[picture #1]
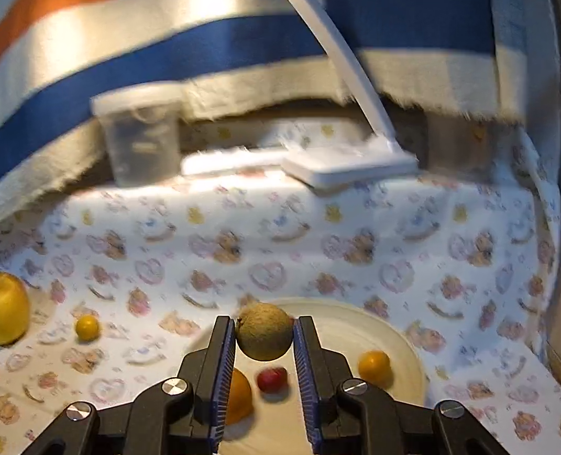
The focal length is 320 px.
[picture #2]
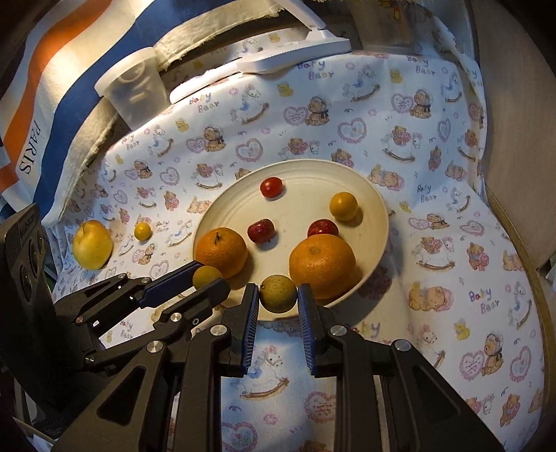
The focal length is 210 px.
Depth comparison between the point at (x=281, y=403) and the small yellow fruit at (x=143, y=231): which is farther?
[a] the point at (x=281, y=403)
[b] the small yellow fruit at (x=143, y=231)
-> [b]
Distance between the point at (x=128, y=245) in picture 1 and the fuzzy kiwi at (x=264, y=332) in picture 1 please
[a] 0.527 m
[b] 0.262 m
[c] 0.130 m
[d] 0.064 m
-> [b]
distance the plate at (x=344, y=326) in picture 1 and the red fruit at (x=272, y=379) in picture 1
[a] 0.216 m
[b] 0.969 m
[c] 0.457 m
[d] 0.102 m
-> [d]
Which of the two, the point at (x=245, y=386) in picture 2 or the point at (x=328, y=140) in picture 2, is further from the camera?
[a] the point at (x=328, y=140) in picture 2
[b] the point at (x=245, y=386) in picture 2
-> [a]
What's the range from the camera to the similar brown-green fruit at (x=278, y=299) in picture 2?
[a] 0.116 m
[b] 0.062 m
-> [a]
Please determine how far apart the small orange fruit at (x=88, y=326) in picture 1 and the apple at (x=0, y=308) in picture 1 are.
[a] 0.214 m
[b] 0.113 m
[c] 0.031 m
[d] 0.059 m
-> [b]
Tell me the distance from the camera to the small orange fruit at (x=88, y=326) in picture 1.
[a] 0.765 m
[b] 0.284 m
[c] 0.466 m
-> [b]
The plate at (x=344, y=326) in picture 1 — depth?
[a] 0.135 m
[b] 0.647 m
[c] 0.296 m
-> [c]
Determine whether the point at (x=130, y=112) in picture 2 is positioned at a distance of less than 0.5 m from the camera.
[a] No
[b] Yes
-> [b]
